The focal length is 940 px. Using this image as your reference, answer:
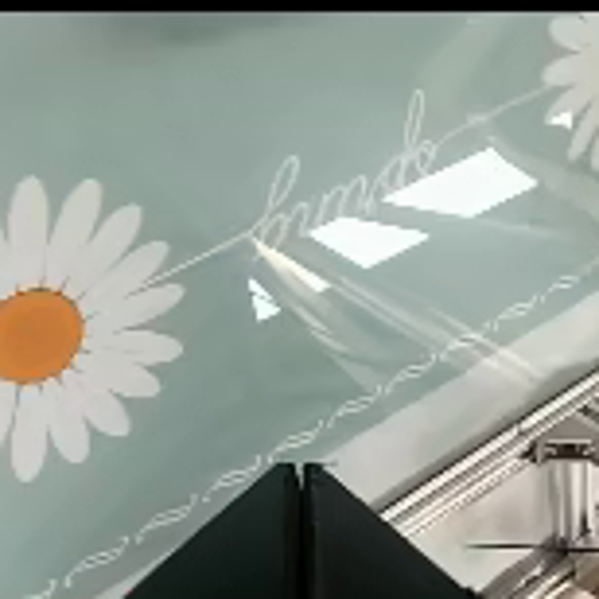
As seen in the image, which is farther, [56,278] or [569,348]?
[569,348]

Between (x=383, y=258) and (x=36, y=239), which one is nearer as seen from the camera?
(x=36, y=239)

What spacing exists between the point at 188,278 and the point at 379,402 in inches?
5.27

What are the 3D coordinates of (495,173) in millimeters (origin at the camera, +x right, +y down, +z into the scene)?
(92, -59, 439)

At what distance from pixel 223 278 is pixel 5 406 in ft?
0.320

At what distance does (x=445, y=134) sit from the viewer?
41.3 centimetres

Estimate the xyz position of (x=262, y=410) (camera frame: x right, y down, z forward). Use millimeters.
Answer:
(-17, 50, 417)

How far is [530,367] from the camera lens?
512 mm

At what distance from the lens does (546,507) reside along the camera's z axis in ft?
1.899

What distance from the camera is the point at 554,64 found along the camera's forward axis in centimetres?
43.3

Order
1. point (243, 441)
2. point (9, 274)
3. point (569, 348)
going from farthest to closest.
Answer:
point (569, 348) → point (243, 441) → point (9, 274)

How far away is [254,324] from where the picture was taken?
1.300 ft

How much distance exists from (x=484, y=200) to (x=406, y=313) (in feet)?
0.211

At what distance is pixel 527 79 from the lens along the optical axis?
42.8cm

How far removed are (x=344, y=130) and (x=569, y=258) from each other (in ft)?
0.571

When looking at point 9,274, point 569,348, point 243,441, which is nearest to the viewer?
point 9,274

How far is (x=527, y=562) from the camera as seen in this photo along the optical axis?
0.591 metres

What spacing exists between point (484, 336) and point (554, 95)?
12.3 cm

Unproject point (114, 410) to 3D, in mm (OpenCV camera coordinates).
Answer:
(-74, 45, 374)

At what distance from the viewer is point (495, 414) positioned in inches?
20.12

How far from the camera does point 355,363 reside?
0.438m

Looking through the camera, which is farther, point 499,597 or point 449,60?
point 499,597

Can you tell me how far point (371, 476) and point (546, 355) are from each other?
0.406ft
